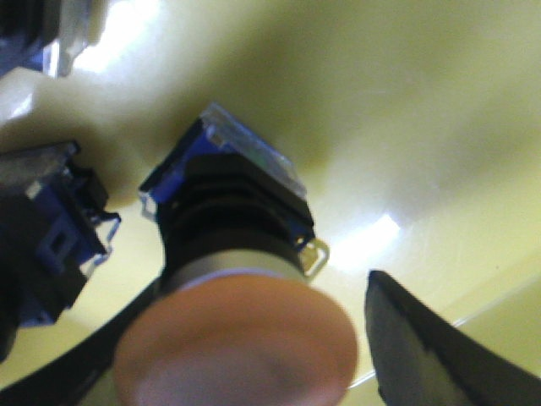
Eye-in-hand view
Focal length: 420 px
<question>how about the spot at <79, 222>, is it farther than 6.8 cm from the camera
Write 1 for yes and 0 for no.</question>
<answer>1</answer>
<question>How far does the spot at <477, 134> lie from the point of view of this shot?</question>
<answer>13.3 cm</answer>
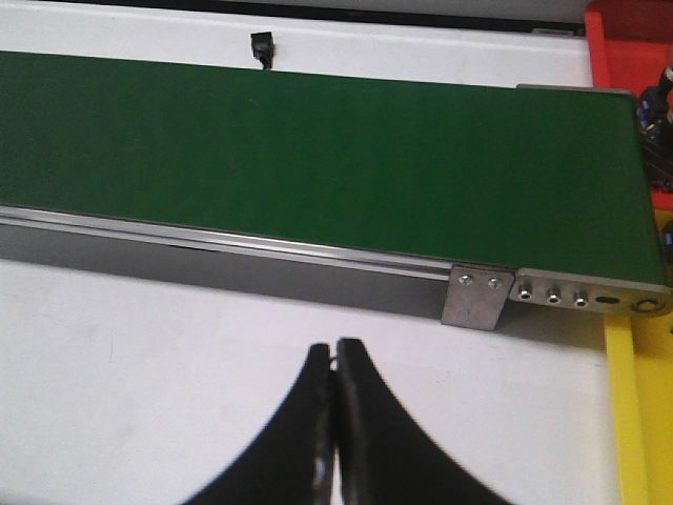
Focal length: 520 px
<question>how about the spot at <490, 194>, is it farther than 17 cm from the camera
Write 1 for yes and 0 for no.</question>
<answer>1</answer>
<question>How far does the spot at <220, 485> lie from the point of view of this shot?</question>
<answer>6.4 cm</answer>
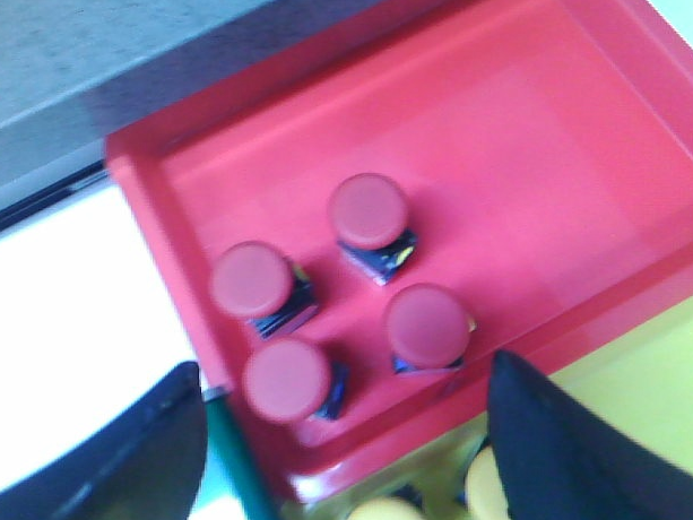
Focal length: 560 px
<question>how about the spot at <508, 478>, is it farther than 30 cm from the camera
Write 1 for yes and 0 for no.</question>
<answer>0</answer>
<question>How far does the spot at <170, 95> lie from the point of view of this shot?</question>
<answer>30.5 cm</answer>
